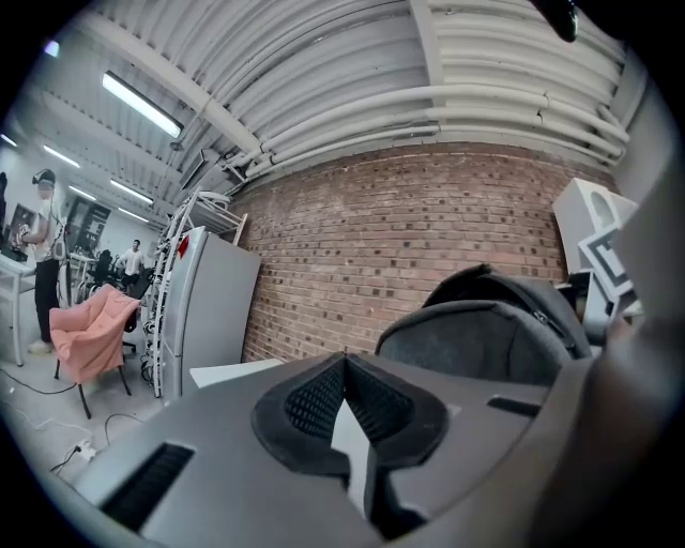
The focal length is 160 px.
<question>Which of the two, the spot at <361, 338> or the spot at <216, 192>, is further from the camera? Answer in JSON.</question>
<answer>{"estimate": "spot at <216, 192>"}</answer>
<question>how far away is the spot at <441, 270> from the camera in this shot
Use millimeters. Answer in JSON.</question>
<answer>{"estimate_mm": 778}</answer>
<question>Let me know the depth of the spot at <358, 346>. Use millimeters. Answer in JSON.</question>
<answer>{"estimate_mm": 861}</answer>
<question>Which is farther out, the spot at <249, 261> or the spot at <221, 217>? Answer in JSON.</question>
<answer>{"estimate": "spot at <221, 217>"}</answer>
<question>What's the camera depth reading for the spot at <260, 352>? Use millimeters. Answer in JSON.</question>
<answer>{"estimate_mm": 1144}</answer>
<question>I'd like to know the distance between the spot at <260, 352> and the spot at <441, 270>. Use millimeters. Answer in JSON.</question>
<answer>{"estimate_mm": 1395}</answer>
